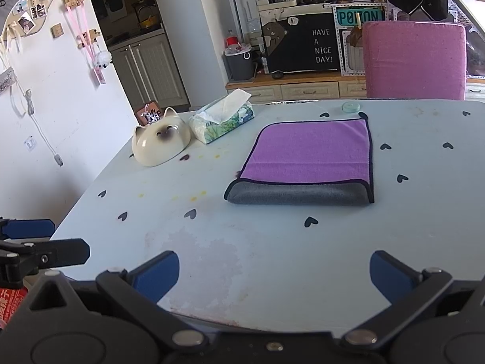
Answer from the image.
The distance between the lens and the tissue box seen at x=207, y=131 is 781 mm.
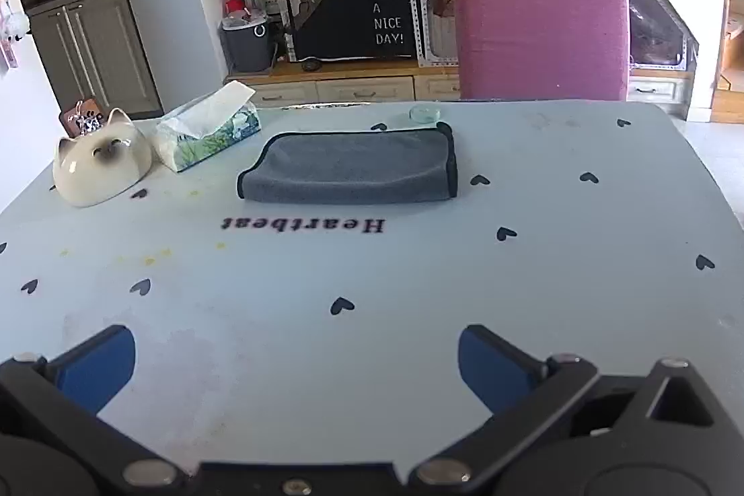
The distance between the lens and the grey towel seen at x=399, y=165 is 687 mm.
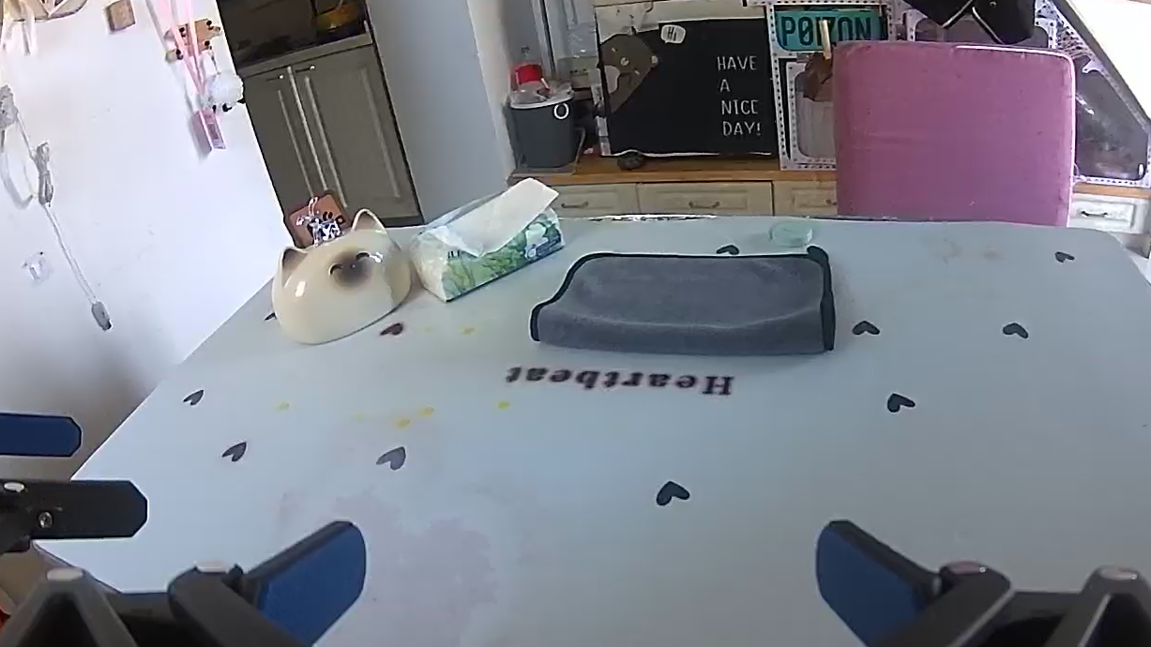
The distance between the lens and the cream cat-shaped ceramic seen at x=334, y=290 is 762 mm.
